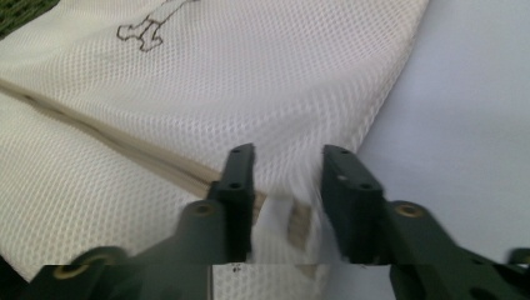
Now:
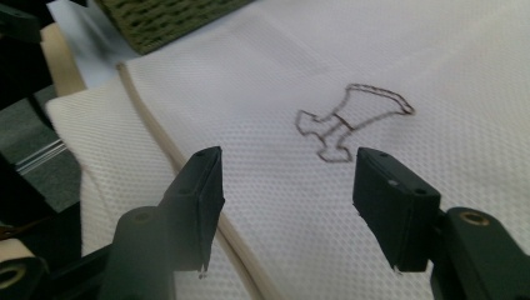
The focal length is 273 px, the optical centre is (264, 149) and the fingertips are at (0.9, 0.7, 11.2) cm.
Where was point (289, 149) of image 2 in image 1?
[116, 53]
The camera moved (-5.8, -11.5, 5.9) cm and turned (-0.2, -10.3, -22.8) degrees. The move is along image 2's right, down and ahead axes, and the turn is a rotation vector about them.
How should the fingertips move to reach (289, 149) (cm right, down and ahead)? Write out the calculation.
In image 1: (116, 53)
Lens distortion: small
With the camera's turn undone = (116, 53) rotated by (0.2, 10.3, 22.8) degrees = (218, 20)
Disparity in y = 20 - 149 = -129 px
Pixels from centre = 20 - 149 = -129 px
Depth = (focal length * move down - pixels from centre * move ahead) / disparity = (273 * (-11.5) - (-129) * 5.9) / (-129) = (-3139.5 - (-761.1)) / (-129) = -2378.4 / (-129) = 18.4 cm
Right of the camera = (x - centre x) * depth / focal length = (289 - 264) * 18.4 / 273 = 1.7 cm
Down from the camera = (y - centre y) * depth / focal length = (149 - 149) * 18.4 / 273 = 0.0 cm
Offset = (right, down, depth) - fingertips = (1.7, 0.0, 18.4) - (0.9, 0.7, 11.2) = (0.8, -0.7, 7.2) cm
If I closed now, would that point be between the fingertips? no
